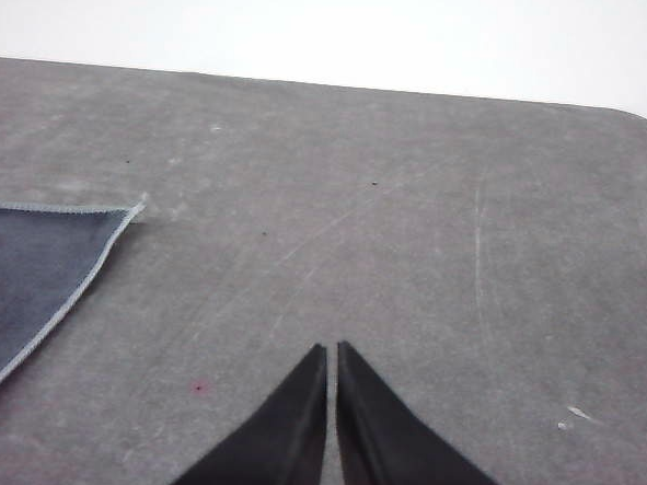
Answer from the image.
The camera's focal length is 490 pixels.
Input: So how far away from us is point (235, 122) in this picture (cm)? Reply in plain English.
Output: Point (235, 122) is at a depth of 55.4 cm.
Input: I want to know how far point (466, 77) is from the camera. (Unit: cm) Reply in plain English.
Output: Point (466, 77) appears at a camera distance of 67.0 cm.
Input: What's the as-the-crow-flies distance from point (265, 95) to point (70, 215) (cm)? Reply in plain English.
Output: The direct distance between point (265, 95) and point (70, 215) works out to 33.0 cm.
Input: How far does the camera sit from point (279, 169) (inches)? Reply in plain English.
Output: The camera sees point (279, 169) at a depth of 18.2 in.
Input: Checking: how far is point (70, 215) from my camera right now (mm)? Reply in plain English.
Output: The range from the camera to point (70, 215) is 372 mm.
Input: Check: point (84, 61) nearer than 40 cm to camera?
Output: No.
